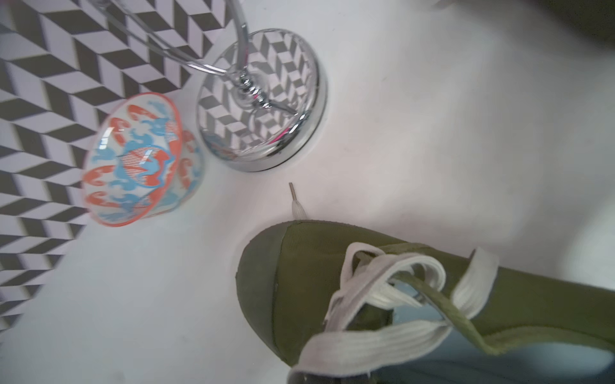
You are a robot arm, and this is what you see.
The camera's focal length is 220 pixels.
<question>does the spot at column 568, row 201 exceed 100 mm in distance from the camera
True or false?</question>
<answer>true</answer>
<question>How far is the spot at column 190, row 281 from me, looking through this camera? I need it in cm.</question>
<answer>That's 21.8 cm.</answer>
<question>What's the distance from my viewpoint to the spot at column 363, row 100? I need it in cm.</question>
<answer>I'd estimate 20.3 cm.</answer>
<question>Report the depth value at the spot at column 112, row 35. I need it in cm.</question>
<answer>Maybe 23.0 cm.</answer>
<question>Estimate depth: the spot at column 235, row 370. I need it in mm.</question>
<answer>It's about 186 mm away.</answer>
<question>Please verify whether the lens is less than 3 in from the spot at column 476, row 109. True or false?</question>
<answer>false</answer>
